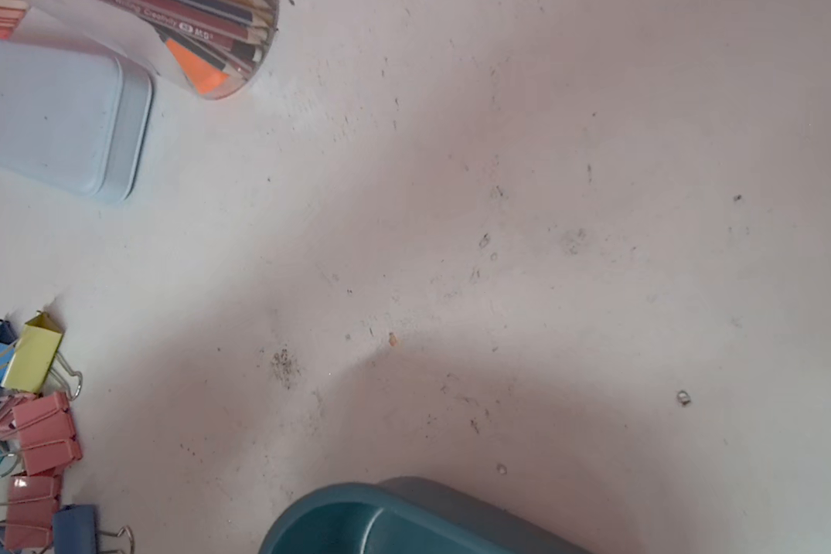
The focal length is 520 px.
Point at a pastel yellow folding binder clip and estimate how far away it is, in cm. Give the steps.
Pixel: (28, 371)
Edges: (40, 391), (50, 317)
Apparent size = √((50 − 40)² + (391 − 317)²) = 75 px
Actual size ≈ 5.5 cm
Distance from the camera = focal length × actual size / apparent size = 520 × 5.5 / 75 = 38.1 cm
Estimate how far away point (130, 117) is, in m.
0.35
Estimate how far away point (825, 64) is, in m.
0.19
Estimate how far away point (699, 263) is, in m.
0.20
